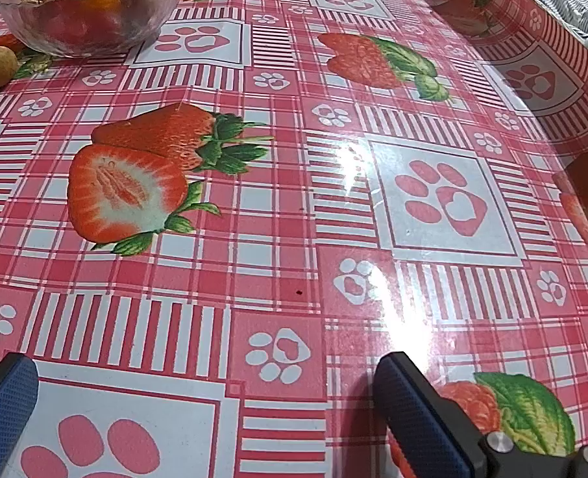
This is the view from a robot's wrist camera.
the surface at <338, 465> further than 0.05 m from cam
Yes.

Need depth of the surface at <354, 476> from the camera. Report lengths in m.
0.099 m.

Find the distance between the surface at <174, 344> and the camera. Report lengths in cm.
11.3 cm.

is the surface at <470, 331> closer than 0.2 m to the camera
Yes.

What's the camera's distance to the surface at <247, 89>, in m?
0.199 m.

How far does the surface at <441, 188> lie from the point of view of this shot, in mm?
177 mm.

